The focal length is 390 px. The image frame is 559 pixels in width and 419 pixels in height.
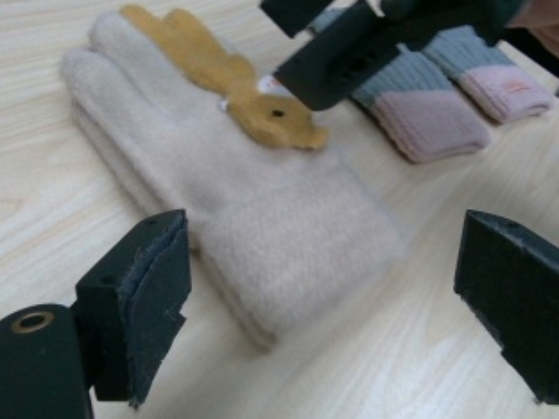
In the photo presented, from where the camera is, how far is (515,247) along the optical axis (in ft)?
0.260

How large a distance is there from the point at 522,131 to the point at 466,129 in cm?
9.0

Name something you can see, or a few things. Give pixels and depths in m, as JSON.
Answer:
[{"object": "cream knitted glove", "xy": [269, 199], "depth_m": 0.160}]

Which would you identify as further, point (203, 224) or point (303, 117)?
point (303, 117)

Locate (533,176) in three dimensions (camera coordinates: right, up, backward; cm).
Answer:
(18.6, 2.4, -27.8)

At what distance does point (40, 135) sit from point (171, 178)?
78 mm

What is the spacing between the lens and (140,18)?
215 millimetres

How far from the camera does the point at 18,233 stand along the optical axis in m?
0.160

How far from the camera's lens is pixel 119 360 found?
68 mm

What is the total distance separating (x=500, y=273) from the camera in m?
0.083

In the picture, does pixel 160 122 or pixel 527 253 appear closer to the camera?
pixel 527 253

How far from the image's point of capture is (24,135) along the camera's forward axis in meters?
0.186

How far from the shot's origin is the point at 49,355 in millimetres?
57

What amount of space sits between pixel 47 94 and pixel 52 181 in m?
0.057

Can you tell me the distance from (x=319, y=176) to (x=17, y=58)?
0.577 ft

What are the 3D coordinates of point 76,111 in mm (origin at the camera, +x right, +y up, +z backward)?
(-99, 48, -192)

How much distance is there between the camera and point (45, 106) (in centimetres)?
19.9

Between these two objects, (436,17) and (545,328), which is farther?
(436,17)
